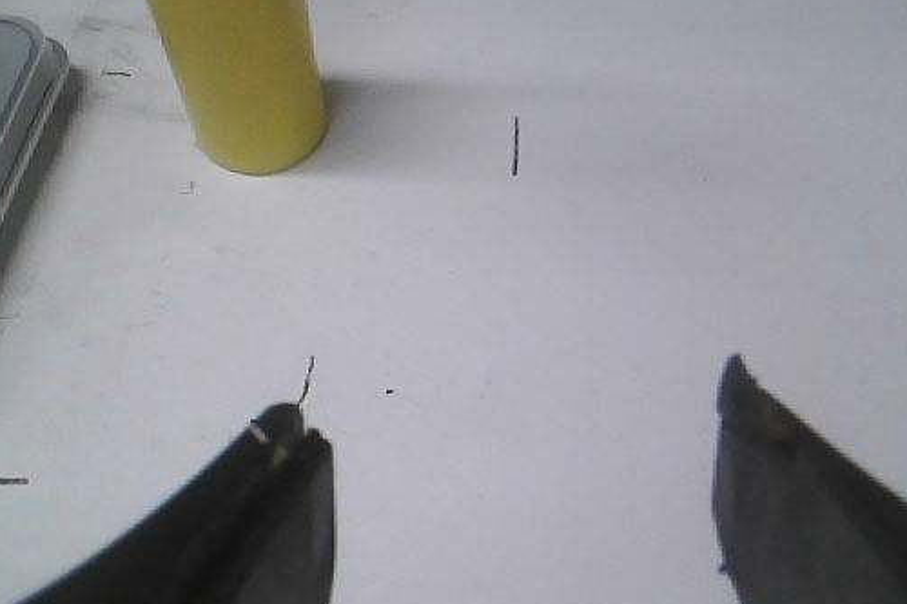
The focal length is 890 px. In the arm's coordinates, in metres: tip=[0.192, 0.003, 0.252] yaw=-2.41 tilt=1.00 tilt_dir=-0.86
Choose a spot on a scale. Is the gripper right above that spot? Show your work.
Scale: pixel (0, 77)
Where the gripper would land: below the image
Offset right in the image ≈ -0.226 m
Offset up in the image ≈ 0.253 m
Image right, in the arm's axes = (cos(yaw), sin(yaw)) = (cos(-2.41), sin(-2.41)) = (-0.744, -0.668)
Image up, in the arm's axes = (-sin(yaw), cos(yaw)) = (0.668, -0.744)
Move = offset right * image right + offset up * image up = -0.226 * (-0.744, -0.668) + 0.253 * (0.668, -0.744) = (0.337, -0.037) m
Target = tip + move = (0.192, 0.003) + (0.337, -0.037) = (0.529, -0.034) m
Distance to move = sqrt(0.337^2 + (-0.037)^2) = 0.339 m
Lined up (within 0.02 m)? 0.339 >= 0.02, so no
